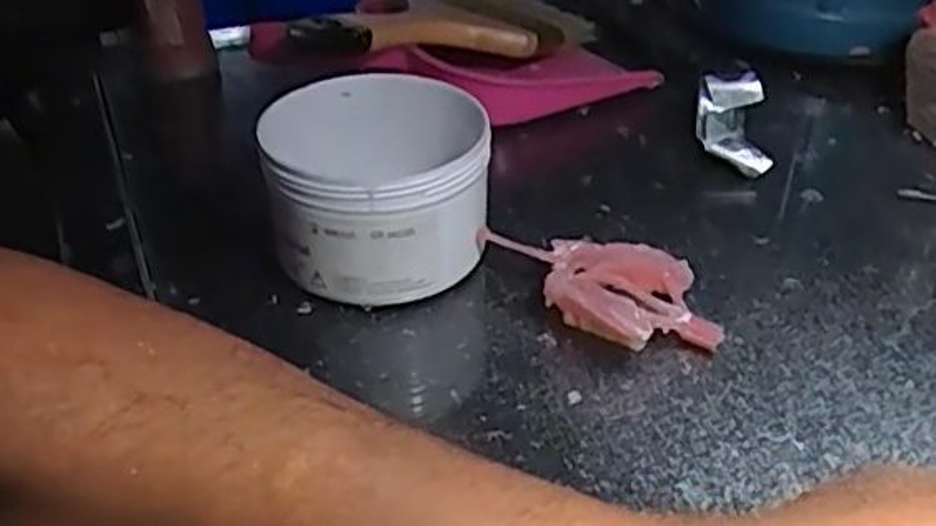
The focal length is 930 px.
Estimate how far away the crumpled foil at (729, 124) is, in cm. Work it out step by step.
Endpoints: (748, 70), (748, 178)
Physical span ≈ 5.6 cm
Apparent span = 178 - 70 = 108 px
Depth = focal length * physical span / apparent span = 930 * 5.6 / 108 = 48.2 cm
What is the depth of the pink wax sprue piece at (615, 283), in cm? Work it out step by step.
Endpoints: (478, 231), (723, 339)
Physical span ≈ 10.3 cm
Apparent span = sqrt((723 - 478)^2 + (339 - 231)^2) = 268 px
Depth = focal length * physical span / apparent span = 930 * 10.3 / 268 = 35.7 cm
